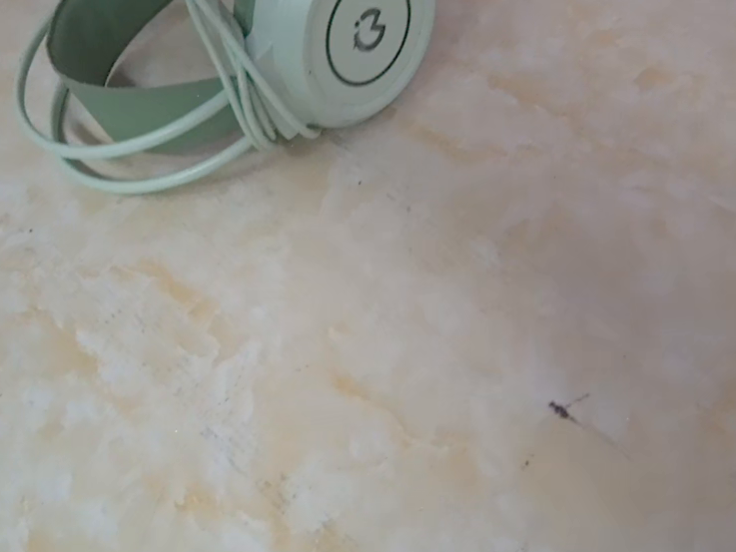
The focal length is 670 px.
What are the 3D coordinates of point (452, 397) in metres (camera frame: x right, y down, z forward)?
(0.033, 0.046, 0.274)

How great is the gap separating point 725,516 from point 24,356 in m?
0.29

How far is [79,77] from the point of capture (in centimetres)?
36.5

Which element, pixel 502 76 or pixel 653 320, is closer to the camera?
pixel 653 320

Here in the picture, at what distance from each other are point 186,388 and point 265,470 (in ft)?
0.17

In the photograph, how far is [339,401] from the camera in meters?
0.28

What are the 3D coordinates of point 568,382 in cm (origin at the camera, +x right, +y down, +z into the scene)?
(7.9, 3.9, 27.1)

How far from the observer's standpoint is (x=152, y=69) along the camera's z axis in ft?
1.32

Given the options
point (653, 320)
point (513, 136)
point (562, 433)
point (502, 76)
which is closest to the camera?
point (562, 433)

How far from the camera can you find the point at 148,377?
0.961ft

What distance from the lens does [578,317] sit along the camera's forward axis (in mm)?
286

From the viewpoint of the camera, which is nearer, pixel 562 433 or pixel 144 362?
pixel 562 433

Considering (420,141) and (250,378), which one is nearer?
(250,378)

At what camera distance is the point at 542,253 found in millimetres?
304

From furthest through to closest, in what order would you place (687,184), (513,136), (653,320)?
(513,136) → (687,184) → (653,320)

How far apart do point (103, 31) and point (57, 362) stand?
194 millimetres

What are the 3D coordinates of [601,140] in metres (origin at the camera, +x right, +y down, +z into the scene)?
(0.114, -0.063, 0.334)

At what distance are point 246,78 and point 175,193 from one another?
0.08 metres

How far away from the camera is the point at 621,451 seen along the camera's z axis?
0.26m

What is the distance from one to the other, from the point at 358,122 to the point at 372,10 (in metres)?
0.05

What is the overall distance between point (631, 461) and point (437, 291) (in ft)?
0.33

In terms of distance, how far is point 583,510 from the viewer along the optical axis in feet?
0.81

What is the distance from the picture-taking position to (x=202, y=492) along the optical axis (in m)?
0.26
